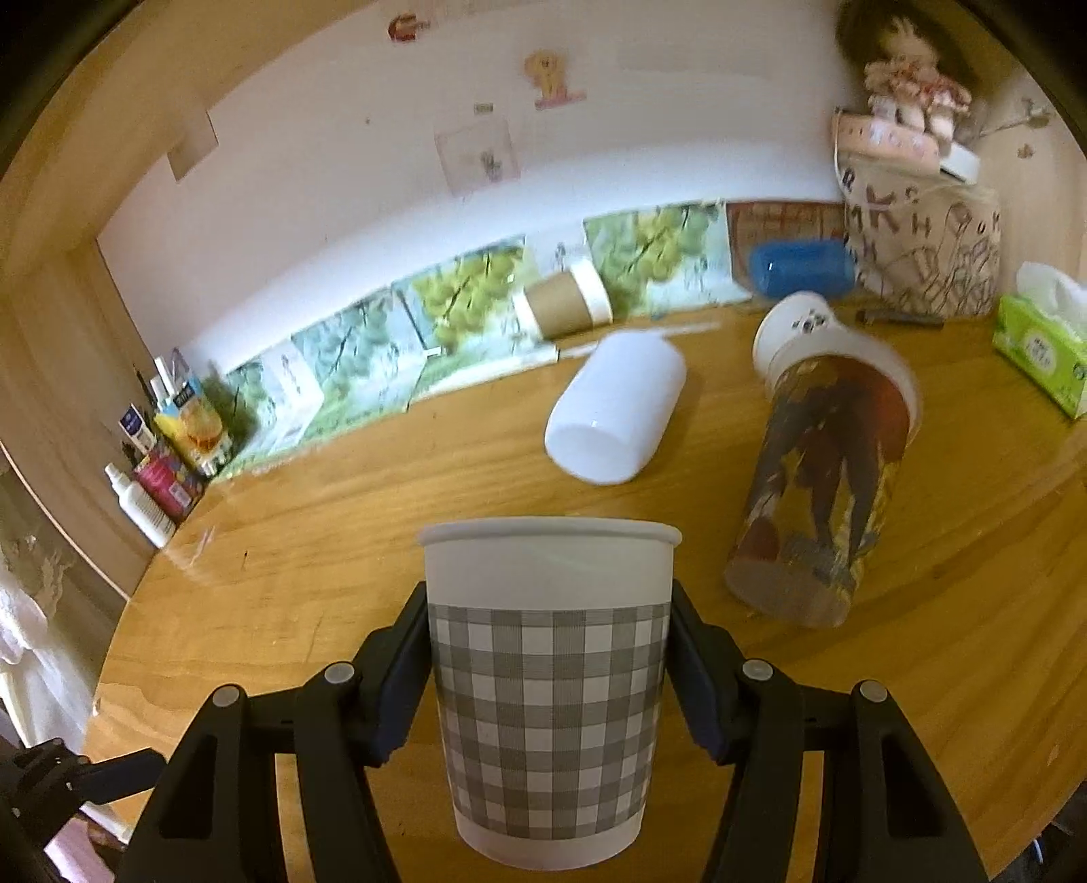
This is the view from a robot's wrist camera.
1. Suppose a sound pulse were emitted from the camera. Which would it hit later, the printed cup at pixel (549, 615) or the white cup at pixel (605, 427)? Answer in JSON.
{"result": "the white cup"}
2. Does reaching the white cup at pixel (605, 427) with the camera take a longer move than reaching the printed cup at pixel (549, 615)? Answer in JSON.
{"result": "yes"}
